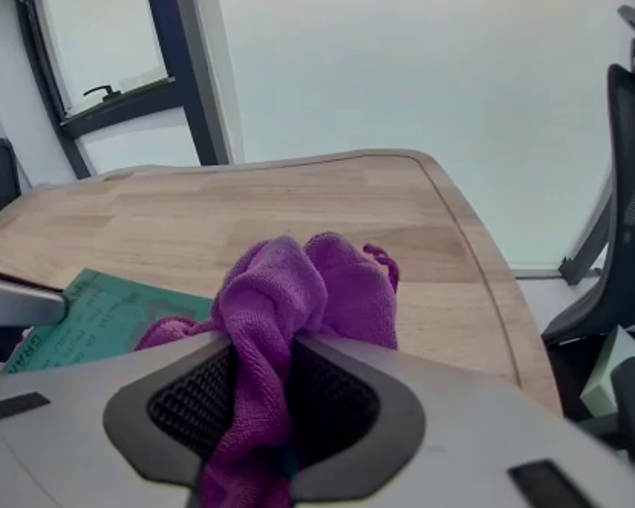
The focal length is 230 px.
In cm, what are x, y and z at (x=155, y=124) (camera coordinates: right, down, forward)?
(-59.3, -47.2, 63.5)

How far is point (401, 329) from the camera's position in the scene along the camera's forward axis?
16.3 centimetres

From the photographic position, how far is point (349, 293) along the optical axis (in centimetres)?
11.2

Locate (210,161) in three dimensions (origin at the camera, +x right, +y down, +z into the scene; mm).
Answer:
(-357, -309, 678)

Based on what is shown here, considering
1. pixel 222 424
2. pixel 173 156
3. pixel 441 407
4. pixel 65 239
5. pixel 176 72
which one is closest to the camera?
pixel 441 407

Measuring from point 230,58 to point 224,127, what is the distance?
0.768 feet

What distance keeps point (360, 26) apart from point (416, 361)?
729mm

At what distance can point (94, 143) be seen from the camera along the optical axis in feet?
2.274

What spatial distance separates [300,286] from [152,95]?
2.898 ft

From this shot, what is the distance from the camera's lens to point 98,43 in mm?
407

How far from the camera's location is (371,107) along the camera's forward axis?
604 mm

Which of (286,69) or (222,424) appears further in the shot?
(286,69)

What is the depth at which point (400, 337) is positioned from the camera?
159mm

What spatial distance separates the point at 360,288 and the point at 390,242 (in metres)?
0.125

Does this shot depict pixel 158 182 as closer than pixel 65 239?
No

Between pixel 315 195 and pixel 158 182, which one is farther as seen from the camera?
pixel 158 182

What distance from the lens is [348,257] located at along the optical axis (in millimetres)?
116

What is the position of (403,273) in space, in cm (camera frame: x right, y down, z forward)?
(7.3, 1.7, 19.7)

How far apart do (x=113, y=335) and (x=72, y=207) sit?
0.456 m

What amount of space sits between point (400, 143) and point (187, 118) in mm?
684

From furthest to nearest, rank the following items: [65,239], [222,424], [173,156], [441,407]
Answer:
[173,156], [65,239], [222,424], [441,407]

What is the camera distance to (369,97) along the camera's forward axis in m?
0.581

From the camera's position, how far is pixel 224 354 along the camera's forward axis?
84 millimetres
